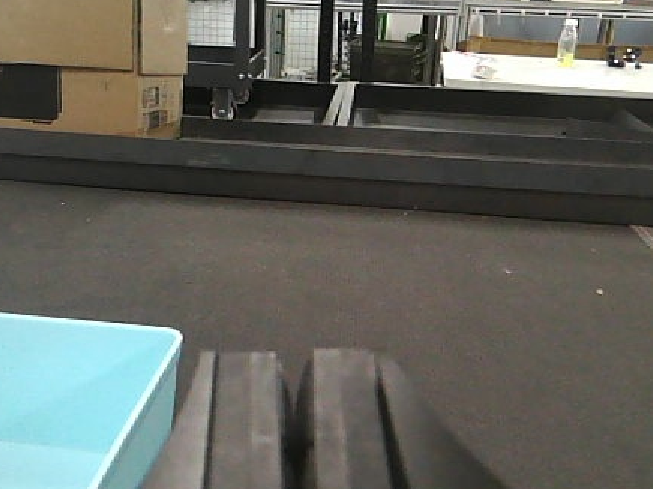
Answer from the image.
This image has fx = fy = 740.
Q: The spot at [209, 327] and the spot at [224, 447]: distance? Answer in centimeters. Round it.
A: 60 cm
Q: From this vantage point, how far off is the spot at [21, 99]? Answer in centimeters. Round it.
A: 99 cm
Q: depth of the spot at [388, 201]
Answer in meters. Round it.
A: 0.98 m
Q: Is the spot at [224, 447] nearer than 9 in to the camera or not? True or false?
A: true
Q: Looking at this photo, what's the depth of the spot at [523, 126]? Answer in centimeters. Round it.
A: 173 cm
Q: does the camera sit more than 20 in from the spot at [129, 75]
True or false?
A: true
